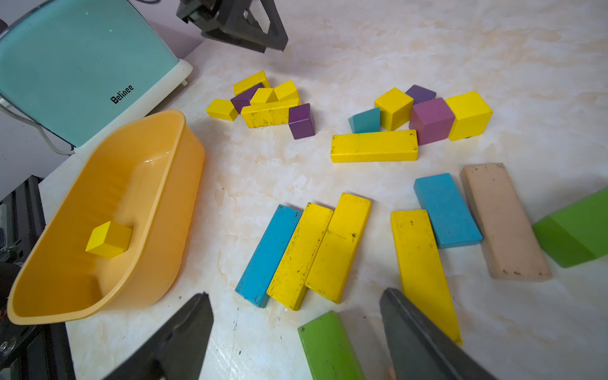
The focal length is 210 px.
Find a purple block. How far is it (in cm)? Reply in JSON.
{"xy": [431, 120], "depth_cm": 21.1}
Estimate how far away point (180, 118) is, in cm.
28.8
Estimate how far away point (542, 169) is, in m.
0.188
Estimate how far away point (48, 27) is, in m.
0.323
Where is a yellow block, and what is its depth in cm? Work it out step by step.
Position in the image: (286, 289)
Opposite edges: (286, 249), (313, 260)
Apparent size = √((313 − 286)² + (260 − 249)²) = 29 px
True size ≈ 2.8 cm
Distance from the camera = focal length × true size ÷ apparent size = 210 × 2.8 ÷ 29 = 20.3 cm
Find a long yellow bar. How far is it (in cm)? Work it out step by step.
Position in the image: (328, 276)
Opposite edges: (321, 295), (355, 196)
Apparent size = √((355 − 321)² + (295 − 196)²) = 105 px
True size ≈ 9.0 cm
Distance from the camera = focal length × true size ÷ apparent size = 210 × 9.0 ÷ 105 = 18.0 cm
